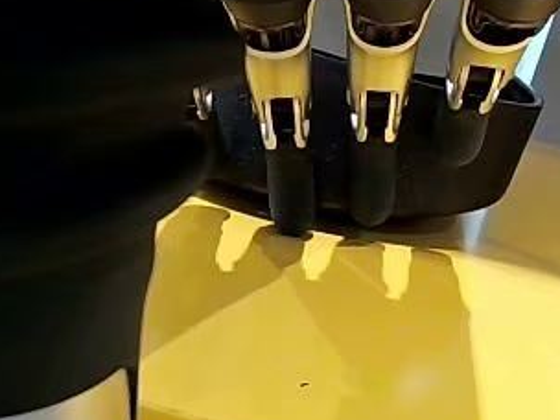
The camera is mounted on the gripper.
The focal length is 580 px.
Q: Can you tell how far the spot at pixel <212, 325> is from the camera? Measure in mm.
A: The spot at pixel <212, 325> sits 129 millimeters from the camera.
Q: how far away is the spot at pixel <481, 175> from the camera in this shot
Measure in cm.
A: Relative to the camera, the spot at pixel <481, 175> sits at a depth of 19.7 centimeters.
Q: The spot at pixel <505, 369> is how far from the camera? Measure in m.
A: Seen from the camera, the spot at pixel <505, 369> lies at a depth of 0.129 meters.
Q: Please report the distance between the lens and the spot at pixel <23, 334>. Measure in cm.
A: The range from the camera to the spot at pixel <23, 334> is 6.0 centimeters.
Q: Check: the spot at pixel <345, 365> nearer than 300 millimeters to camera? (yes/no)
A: Yes.
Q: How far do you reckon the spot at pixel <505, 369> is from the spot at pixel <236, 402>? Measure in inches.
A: As the crow flies, the spot at pixel <505, 369> to the spot at pixel <236, 402> is 2.6 inches.
